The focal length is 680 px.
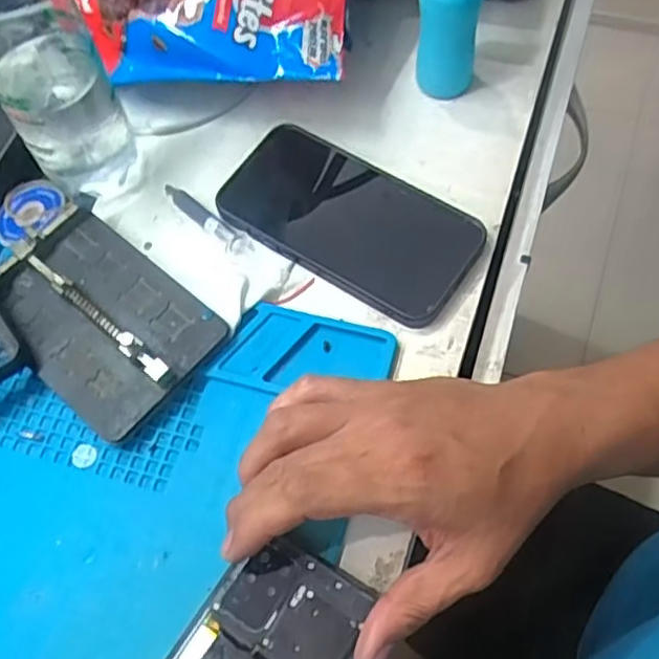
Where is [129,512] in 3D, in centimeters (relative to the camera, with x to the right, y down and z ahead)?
(-10.2, 9.3, 33.7)

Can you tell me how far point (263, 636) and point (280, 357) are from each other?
0.467ft

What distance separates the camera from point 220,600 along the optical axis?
1.001ft

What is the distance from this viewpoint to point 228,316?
37.8cm

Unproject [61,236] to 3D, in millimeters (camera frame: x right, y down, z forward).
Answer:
(-159, -54, 413)

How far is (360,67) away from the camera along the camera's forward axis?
1.526ft

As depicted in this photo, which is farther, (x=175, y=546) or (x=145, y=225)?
(x=145, y=225)

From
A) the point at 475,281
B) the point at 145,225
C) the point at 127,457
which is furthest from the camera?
the point at 145,225

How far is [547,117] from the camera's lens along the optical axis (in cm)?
45.7

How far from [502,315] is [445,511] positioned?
6.18 inches

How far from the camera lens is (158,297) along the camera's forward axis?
15.10 inches

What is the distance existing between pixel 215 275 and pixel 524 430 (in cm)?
19.0

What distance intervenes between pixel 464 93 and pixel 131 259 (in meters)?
0.236

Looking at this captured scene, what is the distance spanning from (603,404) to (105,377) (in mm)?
254

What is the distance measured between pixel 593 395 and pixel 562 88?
236 millimetres

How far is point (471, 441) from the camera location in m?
0.289

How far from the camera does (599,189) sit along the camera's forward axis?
1354 millimetres

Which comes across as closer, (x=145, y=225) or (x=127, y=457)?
(x=127, y=457)

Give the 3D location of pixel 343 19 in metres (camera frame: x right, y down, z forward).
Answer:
(0.008, -0.185, 0.435)

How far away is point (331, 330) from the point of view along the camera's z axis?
1.232 feet

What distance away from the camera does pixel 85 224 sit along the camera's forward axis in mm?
411

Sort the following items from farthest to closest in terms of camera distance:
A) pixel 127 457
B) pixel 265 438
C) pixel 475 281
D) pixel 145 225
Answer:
pixel 145 225
pixel 475 281
pixel 127 457
pixel 265 438
